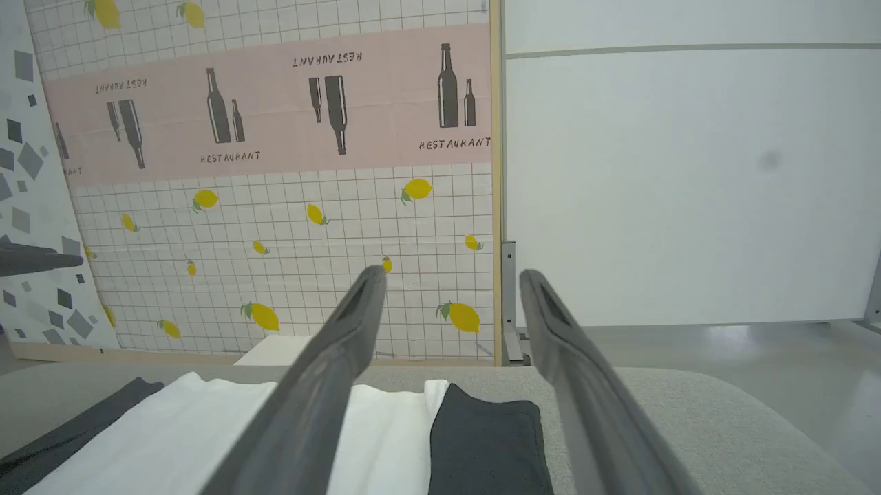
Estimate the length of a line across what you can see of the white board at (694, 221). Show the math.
True size ≈ 80.6 cm
Opposite edges: (691, 51), (696, 323)
Apparent size = sqrt((696 - 691)^2 + (323 - 51)^2) = 272 px
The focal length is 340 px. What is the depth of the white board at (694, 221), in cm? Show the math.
Depth = focal length * true size / apparent size = 340 * 80.6 / 272 = 100.7 cm
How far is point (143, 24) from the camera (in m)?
0.835
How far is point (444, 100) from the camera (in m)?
0.814
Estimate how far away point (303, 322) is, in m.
1.009
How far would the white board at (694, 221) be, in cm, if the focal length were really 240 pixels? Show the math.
Depth = focal length * true size / apparent size = 240 * 80.6 / 272 = 71.1 cm
